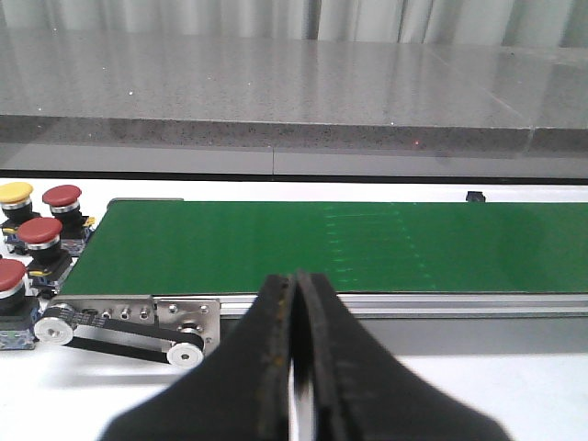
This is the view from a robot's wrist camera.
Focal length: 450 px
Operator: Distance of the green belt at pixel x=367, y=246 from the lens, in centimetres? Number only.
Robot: 42.7
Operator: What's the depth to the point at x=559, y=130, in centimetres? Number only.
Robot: 65.0
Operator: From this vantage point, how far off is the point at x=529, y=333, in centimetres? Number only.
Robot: 43.4
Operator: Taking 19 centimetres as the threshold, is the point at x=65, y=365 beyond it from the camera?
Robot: yep
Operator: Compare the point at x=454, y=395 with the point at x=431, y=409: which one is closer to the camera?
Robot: point at x=431, y=409
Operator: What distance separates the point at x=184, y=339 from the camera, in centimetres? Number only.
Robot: 35.1
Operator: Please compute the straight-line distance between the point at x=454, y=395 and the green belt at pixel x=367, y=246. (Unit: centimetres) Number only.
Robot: 14.2
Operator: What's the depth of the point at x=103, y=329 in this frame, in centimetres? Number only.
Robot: 34.1
